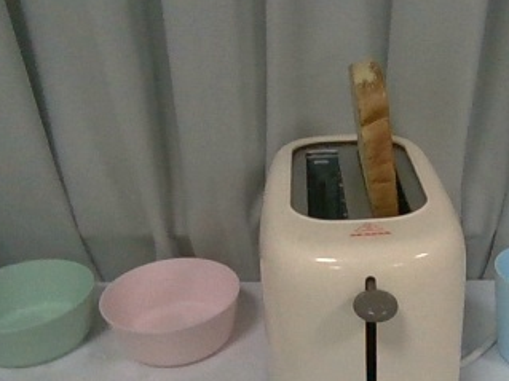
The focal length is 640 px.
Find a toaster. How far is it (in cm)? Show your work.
Position in the image: (361, 290)
Edges: (262, 293), (463, 293)
Apparent size = 463 - 262 = 201 px
Actual size ≈ 12.2 cm
Distance = focal length × actual size / apparent size = 640 × 12.2 / 201 = 38.8 cm
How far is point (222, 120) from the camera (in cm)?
53.0
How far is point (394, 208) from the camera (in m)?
0.421
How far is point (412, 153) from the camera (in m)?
0.498
